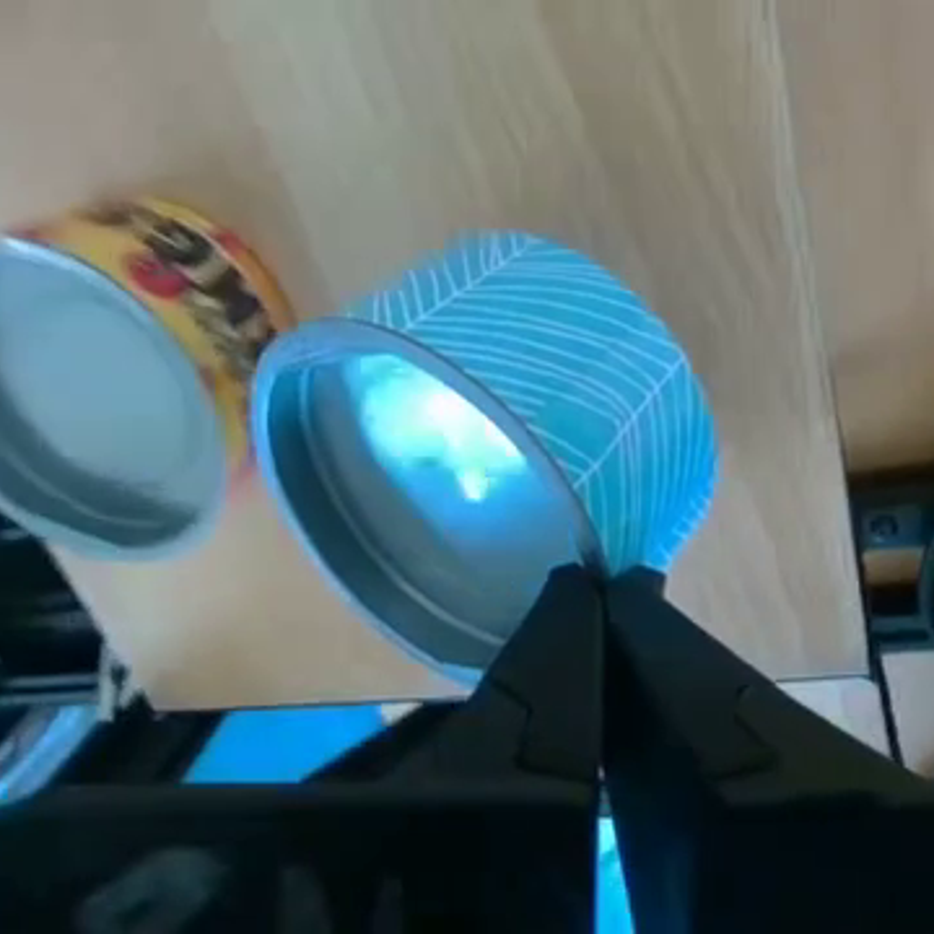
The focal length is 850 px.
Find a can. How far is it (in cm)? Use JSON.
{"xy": [102, 320], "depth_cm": 14.5}
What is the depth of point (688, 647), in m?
0.081
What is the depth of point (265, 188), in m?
0.155
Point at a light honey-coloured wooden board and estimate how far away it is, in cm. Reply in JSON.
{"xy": [367, 125], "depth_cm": 14.5}
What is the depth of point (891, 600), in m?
0.321
